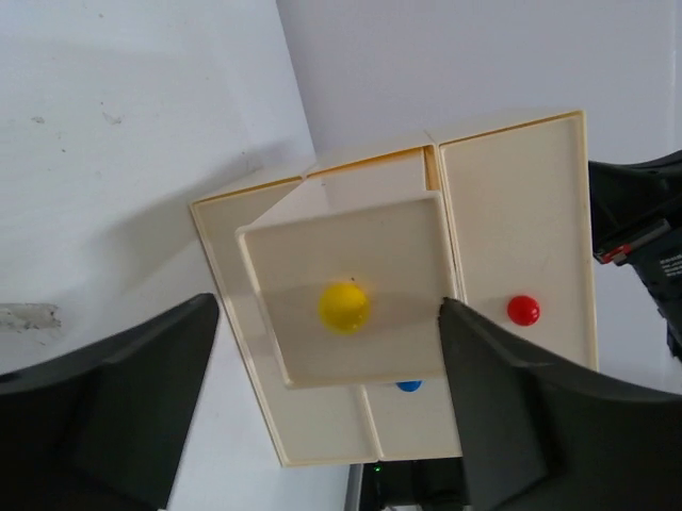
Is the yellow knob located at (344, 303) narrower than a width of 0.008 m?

no

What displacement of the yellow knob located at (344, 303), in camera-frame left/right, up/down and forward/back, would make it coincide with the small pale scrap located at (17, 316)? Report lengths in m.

0.117 m to the left, 0.004 m down, 0.003 m back

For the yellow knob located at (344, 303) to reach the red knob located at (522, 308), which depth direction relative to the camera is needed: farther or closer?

farther

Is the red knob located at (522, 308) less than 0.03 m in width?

yes

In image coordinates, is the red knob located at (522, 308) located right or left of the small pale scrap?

right

